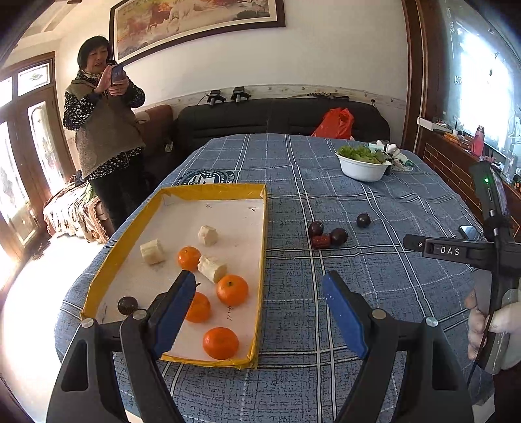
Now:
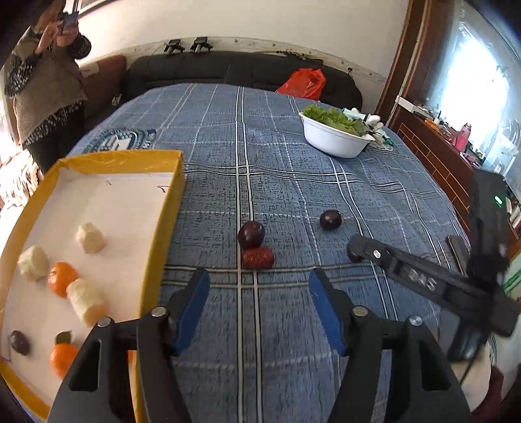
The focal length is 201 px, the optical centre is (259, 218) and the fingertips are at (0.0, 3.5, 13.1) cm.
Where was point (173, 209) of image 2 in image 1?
[267, 219]
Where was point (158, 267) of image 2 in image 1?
[264, 249]
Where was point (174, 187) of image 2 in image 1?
[266, 206]
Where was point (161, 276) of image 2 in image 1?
[265, 254]
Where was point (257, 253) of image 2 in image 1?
[320, 238]
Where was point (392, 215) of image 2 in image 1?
[409, 215]
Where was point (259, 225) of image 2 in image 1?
[320, 223]
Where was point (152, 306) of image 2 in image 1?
[264, 269]
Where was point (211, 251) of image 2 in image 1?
[292, 241]
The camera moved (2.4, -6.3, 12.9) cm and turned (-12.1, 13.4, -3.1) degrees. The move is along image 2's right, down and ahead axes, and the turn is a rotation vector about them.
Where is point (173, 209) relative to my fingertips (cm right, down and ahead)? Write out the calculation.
Match in image 1: (267, 219)
Lens distortion: too large to triangulate
Estimated depth: about 18.9 cm
Right of the camera: about -8.6 cm
Down from the camera: about -1.0 cm
Offset = (right, down, depth) - fingertips = (-8.6, -1.0, 18.9) - (0.0, 3.5, 13.1) = (-8.6, -4.5, 5.8) cm
If I closed now, would that point be between the fingertips? no
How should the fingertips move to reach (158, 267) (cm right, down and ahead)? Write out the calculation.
Match in image 1: (264, 249)
Lens distortion: too large to triangulate
Estimated depth: about 14.3 cm
Right of the camera: about -8.1 cm
Down from the camera: about 3.9 cm
Offset = (right, down, depth) - fingertips = (-8.1, 3.9, 14.3) - (0.0, 3.5, 13.1) = (-8.1, 0.4, 1.2) cm
If I closed now, would that point be between the fingertips? no
